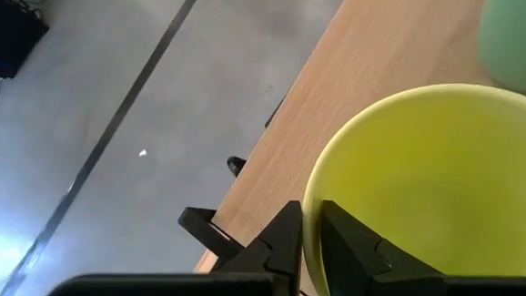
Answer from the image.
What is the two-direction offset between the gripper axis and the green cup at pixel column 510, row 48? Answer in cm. right: 10.7 cm, then up: 6.0 cm
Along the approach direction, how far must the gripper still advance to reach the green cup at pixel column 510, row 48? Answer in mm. roughly 69 mm
